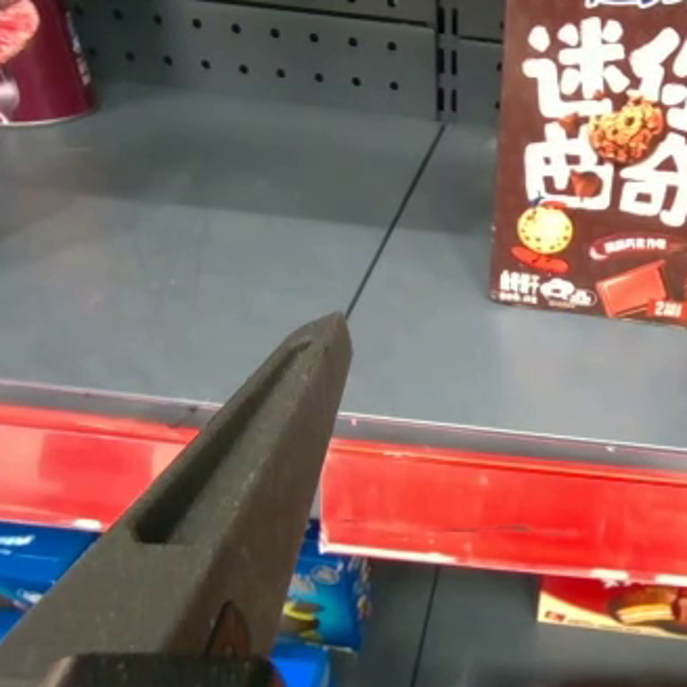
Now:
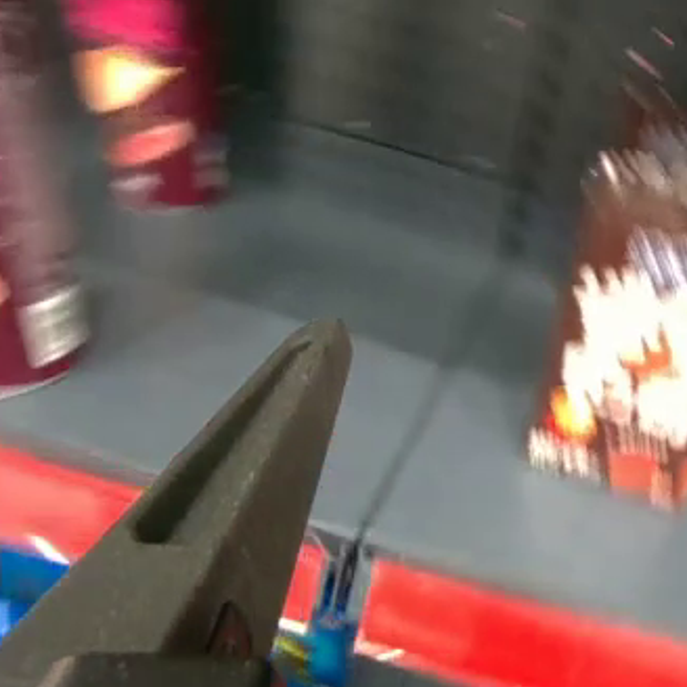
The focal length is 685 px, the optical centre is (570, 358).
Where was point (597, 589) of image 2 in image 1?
[608, 424]
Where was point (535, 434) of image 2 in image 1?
[505, 276]
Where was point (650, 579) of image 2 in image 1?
[670, 405]
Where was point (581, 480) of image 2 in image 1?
[567, 313]
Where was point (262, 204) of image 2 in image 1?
[148, 106]
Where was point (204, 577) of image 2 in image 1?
on the gripper
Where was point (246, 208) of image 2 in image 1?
[128, 111]
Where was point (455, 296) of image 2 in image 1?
[388, 162]
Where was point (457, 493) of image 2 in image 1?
[418, 349]
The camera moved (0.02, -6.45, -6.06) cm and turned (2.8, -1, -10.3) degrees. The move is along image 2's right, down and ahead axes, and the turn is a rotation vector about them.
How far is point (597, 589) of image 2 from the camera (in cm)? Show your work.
Match in image 1: (608, 424)
Lens distortion: small
With the camera's turn undone = (608, 424) rotated by (-2.8, 1, 10.3) degrees = (605, 465)
Disparity in y = 465 - 589 = -124 px
Pixels from centre = 465 - 358 = 107 px
Depth = (focal length * move down - pixels from centre * move ahead) / disparity = (685 * (-6.45) - 107 * (-6.06)) / (-124) = (-4418.25 - (-648.42)) / (-124) = -3769.83 / (-124) = 30.4 cm
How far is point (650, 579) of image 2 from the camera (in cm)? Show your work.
Match in image 1: (670, 405)
Lens distortion: small
With the camera's turn undone = (670, 405) rotated by (-2.8, 1, 10.3) degrees = (670, 457)
Disparity in y = 457 - 579 = -122 px
Pixels from centre = 457 - 358 = 99 px
Depth = (focal length * move down - pixels from centre * move ahead) / disparity = (685 * (-6.45) - 99 * (-6.06)) / (-122) = (-4418.25 - (-599.94)) / (-122) = -3818.31 / (-122) = 31.3 cm
